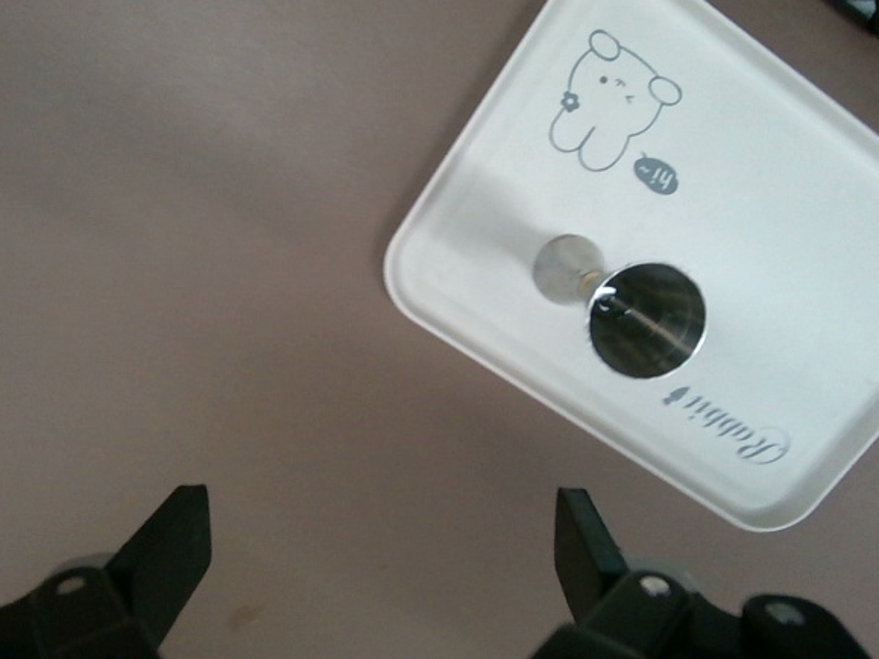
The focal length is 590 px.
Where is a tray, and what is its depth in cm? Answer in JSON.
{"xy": [638, 128], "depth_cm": 32.0}
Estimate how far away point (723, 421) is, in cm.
35.9
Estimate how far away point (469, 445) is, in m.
0.36
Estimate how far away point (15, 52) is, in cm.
30.5
